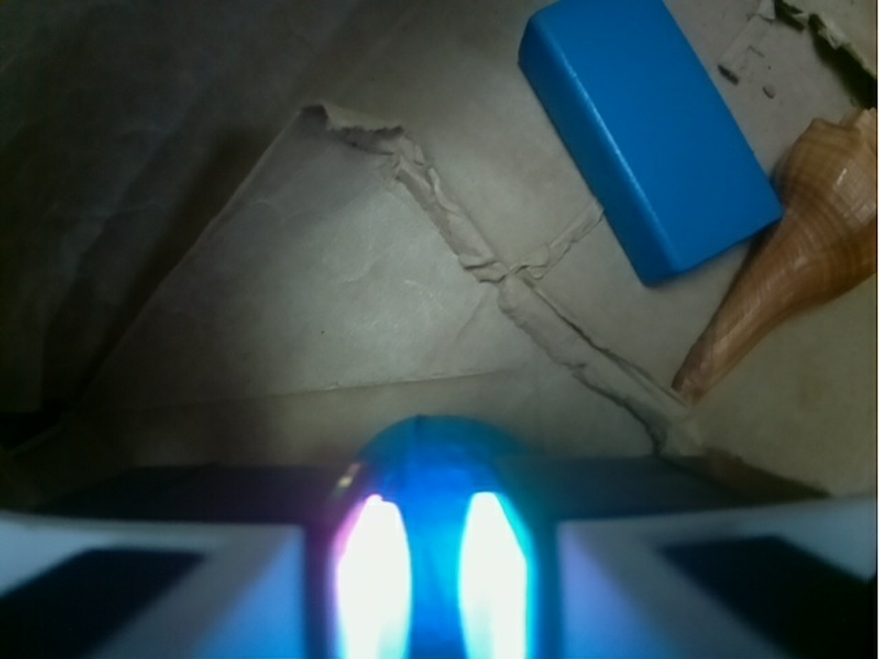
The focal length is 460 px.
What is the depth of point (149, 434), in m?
0.099
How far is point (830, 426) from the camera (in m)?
0.101
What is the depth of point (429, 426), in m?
0.098
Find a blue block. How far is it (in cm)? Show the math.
Position in the image: (654, 140)
Endpoints: (576, 162), (712, 85)
Size in the image = sqrt((712 - 576)^2 + (162 - 85)^2) = 156 px
True size: about 3.2 cm
Depth = focal length * true size / size in the image = 460 * 3.2 / 156 = 9.4 cm
